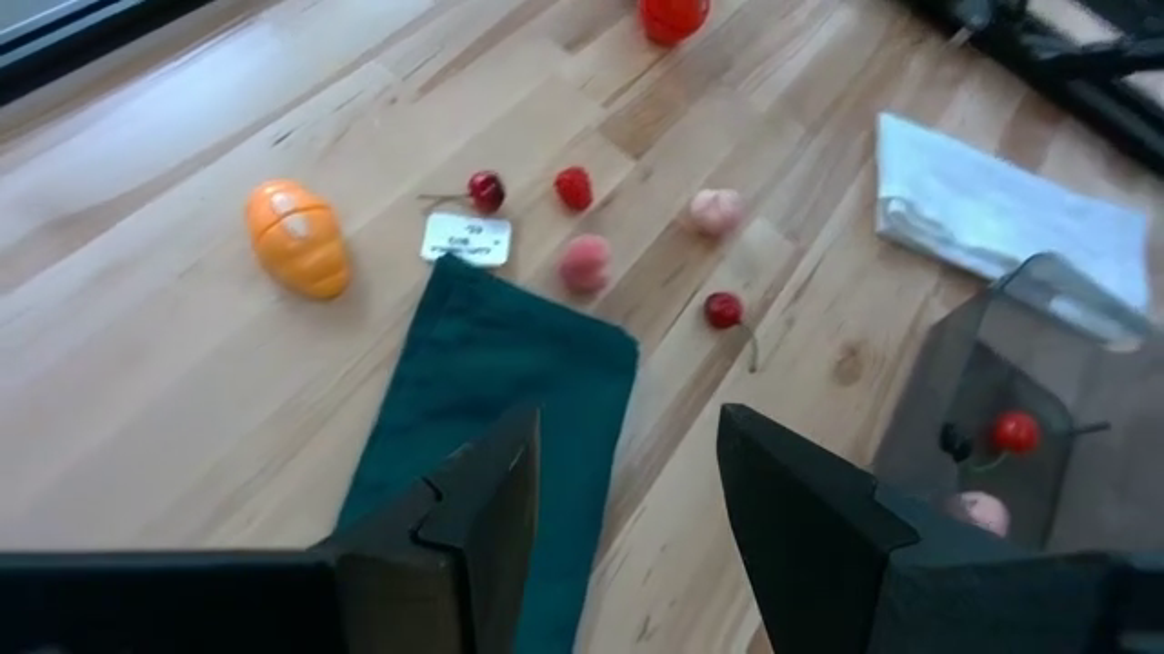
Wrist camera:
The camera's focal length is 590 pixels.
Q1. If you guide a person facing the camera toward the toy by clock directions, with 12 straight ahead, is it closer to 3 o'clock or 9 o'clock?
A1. 3 o'clock

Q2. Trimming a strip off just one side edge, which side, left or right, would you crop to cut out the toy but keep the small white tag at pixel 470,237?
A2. left

